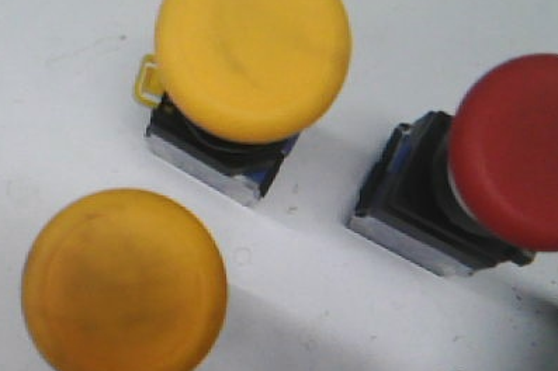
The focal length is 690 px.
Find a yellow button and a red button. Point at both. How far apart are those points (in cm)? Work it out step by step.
Yellow button: pixel (125, 278), depth ≈ 12.8 cm
Red button: pixel (547, 139), depth ≈ 13.3 cm
Gap in the image plane ≈ 8.5 cm
Depth gap = 13.3 - 12.8 = 0.5 cm
Straight-line distance = √(gap in the image plane² + depth gap²) = √(8.5² + 0.5²) = 8.5 cm
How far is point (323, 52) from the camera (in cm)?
13.3
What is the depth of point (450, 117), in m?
0.169
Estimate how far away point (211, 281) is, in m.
0.129
